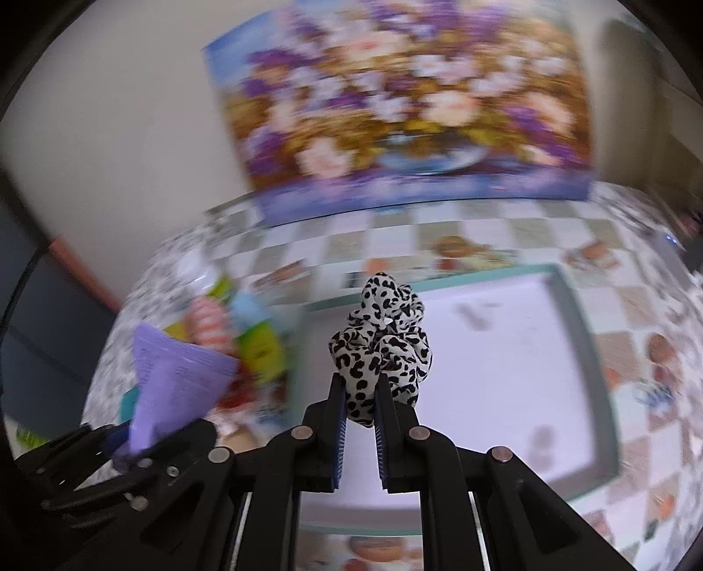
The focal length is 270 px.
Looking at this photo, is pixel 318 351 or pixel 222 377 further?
pixel 318 351

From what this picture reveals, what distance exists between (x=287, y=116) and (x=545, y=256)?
1.361ft

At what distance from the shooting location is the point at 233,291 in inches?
14.73

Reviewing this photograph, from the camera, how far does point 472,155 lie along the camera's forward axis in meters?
0.316

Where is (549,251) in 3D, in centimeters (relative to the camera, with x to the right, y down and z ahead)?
(24.6, -7.4, 27.3)

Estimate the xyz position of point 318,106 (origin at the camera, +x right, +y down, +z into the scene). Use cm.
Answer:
(-5.5, -29.8, 31.1)

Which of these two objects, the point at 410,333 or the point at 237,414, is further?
the point at 237,414

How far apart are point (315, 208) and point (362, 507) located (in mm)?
424

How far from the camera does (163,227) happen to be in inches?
25.12

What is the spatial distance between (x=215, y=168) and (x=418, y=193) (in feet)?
1.479

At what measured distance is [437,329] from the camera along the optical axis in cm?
26.6

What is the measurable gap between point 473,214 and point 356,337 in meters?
0.310

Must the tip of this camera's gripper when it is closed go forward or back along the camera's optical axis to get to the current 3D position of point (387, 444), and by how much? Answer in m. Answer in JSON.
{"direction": "back", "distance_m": 0.052}

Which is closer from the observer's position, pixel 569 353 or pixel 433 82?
pixel 569 353

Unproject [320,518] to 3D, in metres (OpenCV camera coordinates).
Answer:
(-0.033, 0.192, 0.192)

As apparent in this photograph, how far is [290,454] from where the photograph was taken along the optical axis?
0.069m

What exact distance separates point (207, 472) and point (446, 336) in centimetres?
24.2

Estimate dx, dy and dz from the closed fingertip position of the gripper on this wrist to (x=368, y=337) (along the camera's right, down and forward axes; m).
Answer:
(0.005, -0.023, 0.001)

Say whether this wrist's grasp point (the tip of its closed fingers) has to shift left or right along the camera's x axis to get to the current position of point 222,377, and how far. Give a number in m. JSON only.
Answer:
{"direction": "left", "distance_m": 0.066}

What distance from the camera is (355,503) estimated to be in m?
0.195

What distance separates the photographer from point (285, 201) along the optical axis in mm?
427

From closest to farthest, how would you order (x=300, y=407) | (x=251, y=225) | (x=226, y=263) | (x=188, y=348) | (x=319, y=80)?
(x=188, y=348) → (x=300, y=407) → (x=319, y=80) → (x=226, y=263) → (x=251, y=225)

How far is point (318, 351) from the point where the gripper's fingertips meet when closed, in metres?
0.166

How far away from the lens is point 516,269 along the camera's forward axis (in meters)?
0.247

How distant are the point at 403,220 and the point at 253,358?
0.901 ft

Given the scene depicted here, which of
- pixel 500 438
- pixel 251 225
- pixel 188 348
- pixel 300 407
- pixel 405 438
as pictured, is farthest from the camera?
pixel 251 225

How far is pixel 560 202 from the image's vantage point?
12.21 inches
